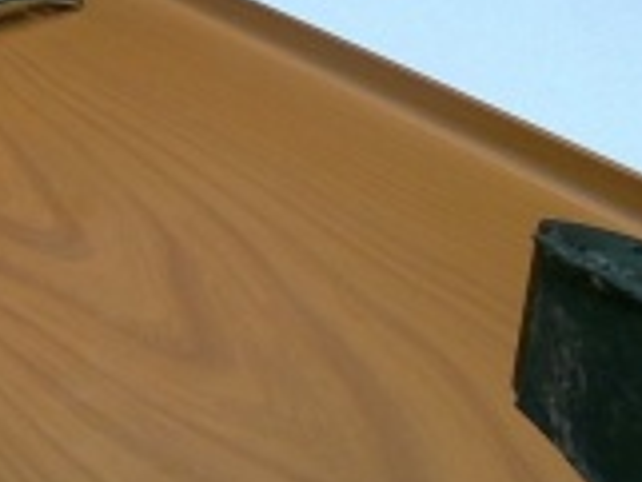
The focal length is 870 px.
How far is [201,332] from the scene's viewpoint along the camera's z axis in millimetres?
212

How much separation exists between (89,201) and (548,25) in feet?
0.73

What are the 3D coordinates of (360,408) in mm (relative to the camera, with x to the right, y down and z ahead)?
(8, 38, 203)

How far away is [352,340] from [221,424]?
0.04m

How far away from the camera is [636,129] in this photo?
0.33m

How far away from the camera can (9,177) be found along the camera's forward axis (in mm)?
249

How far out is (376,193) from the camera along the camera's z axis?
0.27m

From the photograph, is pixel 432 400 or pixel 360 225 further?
pixel 360 225

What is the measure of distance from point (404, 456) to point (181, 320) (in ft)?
0.20

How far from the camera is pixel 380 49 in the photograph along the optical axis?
34.9 centimetres

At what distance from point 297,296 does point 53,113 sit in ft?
0.37

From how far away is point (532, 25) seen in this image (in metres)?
0.38

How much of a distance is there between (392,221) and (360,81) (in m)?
0.08

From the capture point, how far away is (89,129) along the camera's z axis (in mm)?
274

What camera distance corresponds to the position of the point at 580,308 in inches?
3.71

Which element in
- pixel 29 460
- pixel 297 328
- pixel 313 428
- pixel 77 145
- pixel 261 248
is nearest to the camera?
pixel 29 460

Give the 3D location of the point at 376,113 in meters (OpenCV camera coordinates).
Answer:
(0.018, -0.044, 0.307)

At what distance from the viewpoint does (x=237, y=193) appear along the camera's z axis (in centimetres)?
25.9

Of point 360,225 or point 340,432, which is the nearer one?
point 340,432

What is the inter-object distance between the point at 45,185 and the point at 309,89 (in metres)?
0.11

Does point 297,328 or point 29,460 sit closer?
point 29,460

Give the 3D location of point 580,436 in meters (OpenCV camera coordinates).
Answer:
(0.025, 0.020, 0.096)

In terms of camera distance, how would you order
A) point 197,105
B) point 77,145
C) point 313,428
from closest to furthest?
point 313,428, point 77,145, point 197,105
